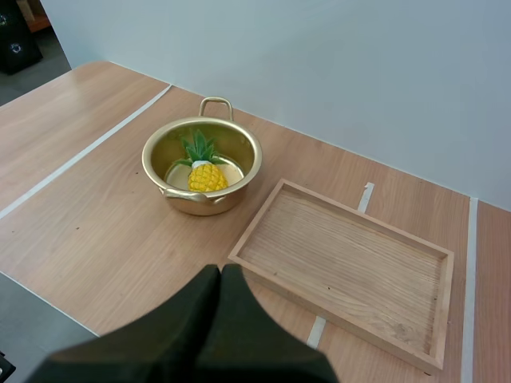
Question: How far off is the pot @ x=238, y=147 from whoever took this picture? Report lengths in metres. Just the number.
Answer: 0.487

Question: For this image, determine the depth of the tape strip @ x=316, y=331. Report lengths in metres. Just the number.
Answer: 0.357

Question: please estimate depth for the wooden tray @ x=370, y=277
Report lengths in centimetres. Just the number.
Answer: 39.8

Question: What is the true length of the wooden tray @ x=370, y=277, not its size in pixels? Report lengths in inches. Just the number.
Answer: 10.2

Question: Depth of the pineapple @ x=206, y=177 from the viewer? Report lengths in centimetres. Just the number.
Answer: 42.5

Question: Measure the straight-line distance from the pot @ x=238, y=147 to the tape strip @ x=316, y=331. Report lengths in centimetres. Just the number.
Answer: 28.5

